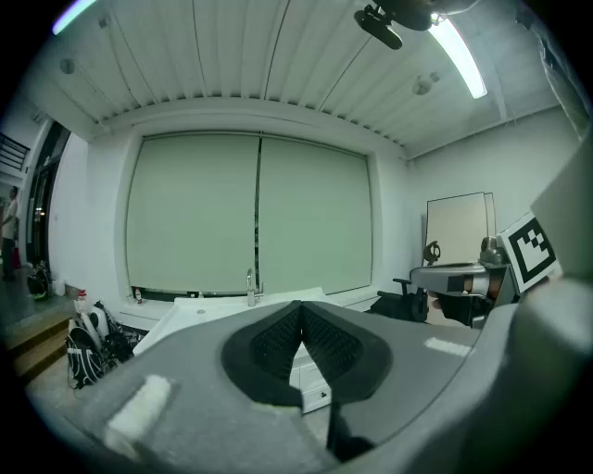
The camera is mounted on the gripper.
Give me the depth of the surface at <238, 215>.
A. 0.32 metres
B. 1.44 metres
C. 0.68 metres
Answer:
B. 1.44 metres
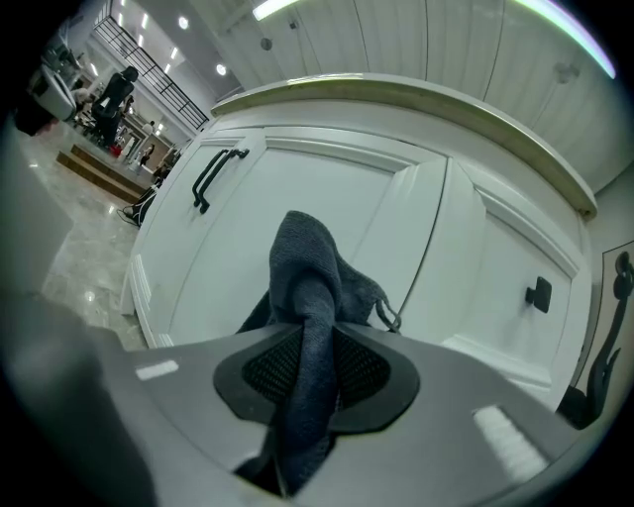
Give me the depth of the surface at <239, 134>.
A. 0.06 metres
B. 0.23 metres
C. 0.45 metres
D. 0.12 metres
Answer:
B. 0.23 metres
